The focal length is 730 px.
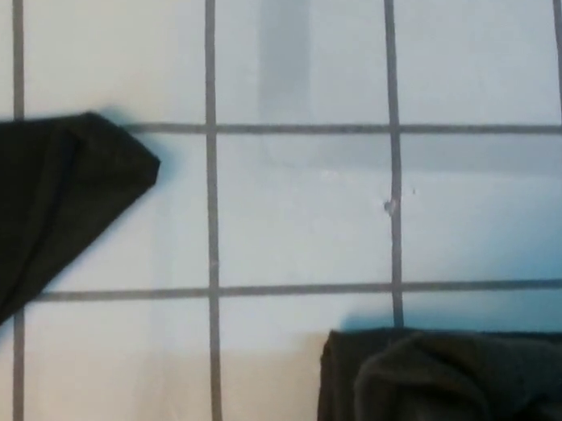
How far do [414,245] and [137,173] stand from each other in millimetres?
70

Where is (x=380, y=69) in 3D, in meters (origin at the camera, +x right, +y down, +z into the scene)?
(0.024, -0.035, 0.185)

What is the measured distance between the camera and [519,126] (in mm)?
193

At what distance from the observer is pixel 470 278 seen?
186 mm

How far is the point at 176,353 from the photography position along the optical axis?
16.5 centimetres

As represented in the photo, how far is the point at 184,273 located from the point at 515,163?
0.088 meters

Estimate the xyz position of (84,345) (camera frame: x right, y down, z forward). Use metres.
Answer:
(-0.044, 0.031, 0.160)

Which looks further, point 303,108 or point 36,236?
point 303,108

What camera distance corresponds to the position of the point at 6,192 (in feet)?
0.507

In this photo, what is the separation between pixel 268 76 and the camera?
17.8 centimetres

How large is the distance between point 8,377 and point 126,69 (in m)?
0.076

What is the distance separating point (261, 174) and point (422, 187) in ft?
0.132

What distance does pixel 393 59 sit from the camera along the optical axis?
186 mm

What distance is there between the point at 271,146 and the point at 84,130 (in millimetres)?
45

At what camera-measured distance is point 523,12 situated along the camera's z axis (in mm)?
196

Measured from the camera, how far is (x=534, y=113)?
19.4cm

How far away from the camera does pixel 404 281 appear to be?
0.181m

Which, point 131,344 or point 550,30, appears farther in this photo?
point 550,30

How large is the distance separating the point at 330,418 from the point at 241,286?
3.7cm

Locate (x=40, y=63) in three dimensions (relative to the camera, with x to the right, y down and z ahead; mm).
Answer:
(-56, -34, 166)
